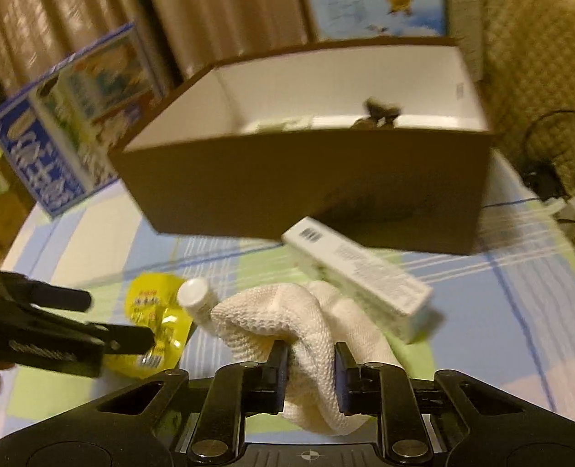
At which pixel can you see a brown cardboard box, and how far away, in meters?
(311, 185), 0.260 meters

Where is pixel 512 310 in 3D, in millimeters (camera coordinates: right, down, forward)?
(170, 55, 214)

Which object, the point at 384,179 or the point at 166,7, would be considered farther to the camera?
the point at 166,7

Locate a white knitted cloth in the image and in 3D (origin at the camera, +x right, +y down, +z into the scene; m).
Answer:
[311,340], at (0.009, 0.041, 0.126)

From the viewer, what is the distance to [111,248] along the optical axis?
1.297 ft

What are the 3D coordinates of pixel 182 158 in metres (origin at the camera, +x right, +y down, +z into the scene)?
(-0.089, -0.065, 0.277)

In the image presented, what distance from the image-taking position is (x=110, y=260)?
1.245ft

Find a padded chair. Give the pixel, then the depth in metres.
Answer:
(543, 67), 0.511 metres

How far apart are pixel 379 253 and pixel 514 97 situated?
1.898 ft

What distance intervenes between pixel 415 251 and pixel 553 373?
154 millimetres

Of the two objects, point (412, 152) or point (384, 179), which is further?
point (384, 179)

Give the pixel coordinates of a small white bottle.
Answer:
[196,299]

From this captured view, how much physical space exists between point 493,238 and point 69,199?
0.610 metres

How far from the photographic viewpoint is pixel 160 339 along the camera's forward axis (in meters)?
0.267

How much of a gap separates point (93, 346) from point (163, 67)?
62.24 inches

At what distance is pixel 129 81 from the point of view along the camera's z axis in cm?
43.0

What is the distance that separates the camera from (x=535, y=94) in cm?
55.4

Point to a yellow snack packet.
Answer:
(155, 322)

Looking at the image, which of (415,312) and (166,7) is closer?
(415,312)

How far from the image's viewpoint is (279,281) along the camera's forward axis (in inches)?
11.65

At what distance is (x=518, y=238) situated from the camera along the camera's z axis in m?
0.258

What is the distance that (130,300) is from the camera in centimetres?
29.5
